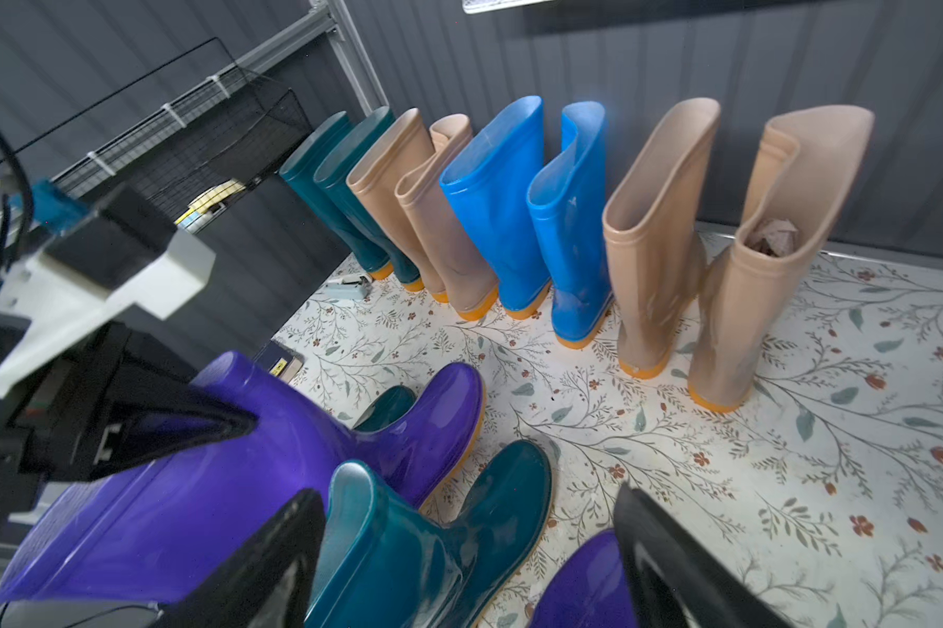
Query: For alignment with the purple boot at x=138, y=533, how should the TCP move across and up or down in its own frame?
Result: left: 20.7 cm, then down: 12.5 cm
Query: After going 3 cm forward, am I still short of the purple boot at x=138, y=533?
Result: yes
